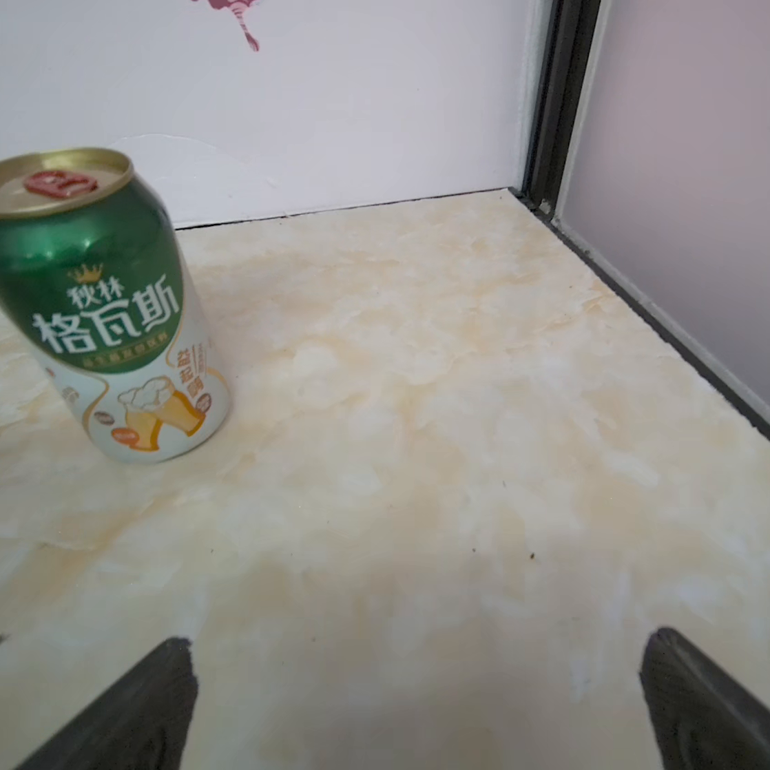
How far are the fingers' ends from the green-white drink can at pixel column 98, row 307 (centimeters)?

15.1

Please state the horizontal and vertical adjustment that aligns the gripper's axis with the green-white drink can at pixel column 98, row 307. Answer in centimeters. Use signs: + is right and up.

-10.9, 3.9

